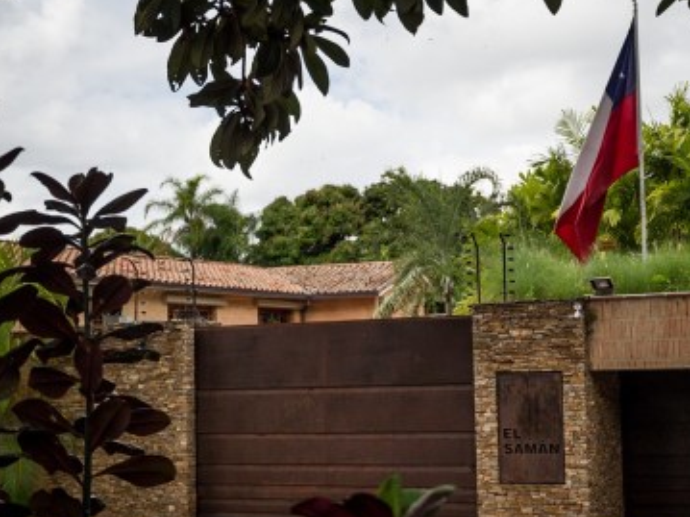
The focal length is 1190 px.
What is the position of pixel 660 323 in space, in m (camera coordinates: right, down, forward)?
(3.48, 0.72, 12.91)

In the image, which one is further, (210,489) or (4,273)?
(210,489)

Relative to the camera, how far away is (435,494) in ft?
4.68

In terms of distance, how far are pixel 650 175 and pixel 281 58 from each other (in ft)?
82.3

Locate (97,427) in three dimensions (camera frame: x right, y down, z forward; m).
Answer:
(-0.43, 0.29, 2.07)

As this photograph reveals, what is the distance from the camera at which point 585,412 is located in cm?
1281

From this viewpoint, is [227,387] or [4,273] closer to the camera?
[4,273]

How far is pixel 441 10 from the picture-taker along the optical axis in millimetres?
2307

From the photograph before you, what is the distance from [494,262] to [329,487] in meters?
3.39

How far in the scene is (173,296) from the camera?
101 feet

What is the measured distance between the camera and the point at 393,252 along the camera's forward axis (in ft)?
133

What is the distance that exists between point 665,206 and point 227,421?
13.9m

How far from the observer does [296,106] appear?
3.54m

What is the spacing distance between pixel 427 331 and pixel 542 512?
8.22ft

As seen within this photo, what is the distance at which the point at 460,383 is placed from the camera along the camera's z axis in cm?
1376

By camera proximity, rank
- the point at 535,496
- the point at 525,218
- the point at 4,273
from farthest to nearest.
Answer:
1. the point at 525,218
2. the point at 535,496
3. the point at 4,273

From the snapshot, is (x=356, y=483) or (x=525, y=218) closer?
(x=356, y=483)

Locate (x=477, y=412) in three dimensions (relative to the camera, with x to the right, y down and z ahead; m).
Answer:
(1.51, 1.75, 13.38)

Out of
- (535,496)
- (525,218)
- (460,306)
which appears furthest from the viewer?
(525,218)

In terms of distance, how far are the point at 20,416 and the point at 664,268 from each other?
12096mm

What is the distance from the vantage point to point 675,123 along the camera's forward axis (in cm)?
2912

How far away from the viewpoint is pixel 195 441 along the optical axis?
15193mm

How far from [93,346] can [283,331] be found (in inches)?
501
